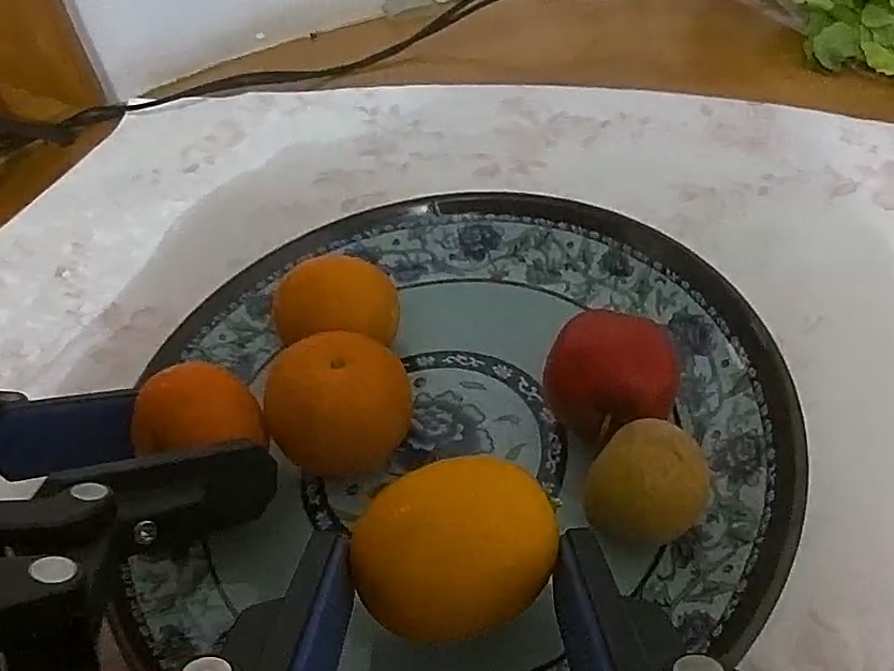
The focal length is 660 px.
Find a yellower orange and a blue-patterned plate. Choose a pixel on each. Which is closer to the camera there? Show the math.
Yellower orange: at (453, 533), depth ≈ 10.9 cm
Blue-patterned plate: at (757, 409), depth ≈ 14.4 cm
Depths: 10.9 < 14.4
Closer to the camera: yellower orange
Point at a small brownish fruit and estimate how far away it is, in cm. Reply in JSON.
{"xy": [646, 479], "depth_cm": 12.5}
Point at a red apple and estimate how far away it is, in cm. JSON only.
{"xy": [612, 367], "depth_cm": 14.0}
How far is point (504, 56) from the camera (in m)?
0.34
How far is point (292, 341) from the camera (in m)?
0.17
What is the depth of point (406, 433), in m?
0.16
